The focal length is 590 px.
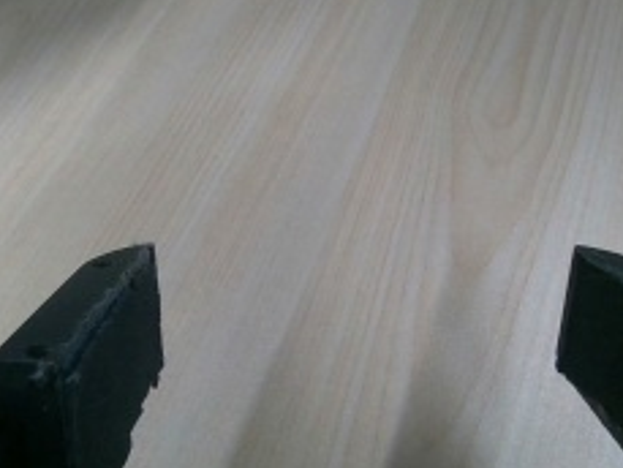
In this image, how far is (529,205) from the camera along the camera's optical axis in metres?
0.159

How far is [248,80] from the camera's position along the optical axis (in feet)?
0.603

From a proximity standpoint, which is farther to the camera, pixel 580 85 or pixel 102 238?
pixel 580 85

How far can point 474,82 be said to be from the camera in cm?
18.3

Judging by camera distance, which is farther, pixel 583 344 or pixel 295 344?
pixel 295 344

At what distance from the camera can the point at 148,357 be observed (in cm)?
8.9

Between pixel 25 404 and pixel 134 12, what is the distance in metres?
0.169

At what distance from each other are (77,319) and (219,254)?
0.080 m

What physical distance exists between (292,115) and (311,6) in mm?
50

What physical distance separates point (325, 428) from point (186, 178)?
0.078 meters

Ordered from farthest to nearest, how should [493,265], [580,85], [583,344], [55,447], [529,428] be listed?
[580,85]
[493,265]
[529,428]
[583,344]
[55,447]

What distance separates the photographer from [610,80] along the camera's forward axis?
0.605 feet

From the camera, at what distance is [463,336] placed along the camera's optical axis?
0.458 ft

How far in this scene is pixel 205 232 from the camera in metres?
0.155

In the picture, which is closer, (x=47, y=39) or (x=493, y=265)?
(x=493, y=265)

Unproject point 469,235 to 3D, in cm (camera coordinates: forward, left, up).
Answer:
(15.4, -4.1, 0.0)

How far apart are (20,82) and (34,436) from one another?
150 millimetres

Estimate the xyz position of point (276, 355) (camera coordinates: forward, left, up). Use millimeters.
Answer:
(137, 8, -28)

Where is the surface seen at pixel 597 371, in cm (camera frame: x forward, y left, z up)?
(8.9, -4.3, -2.1)

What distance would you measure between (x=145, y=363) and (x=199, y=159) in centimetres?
8.9

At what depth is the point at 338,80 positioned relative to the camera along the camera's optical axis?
18.4 centimetres

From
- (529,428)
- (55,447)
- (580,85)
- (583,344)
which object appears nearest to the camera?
(55,447)

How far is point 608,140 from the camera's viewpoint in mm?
172
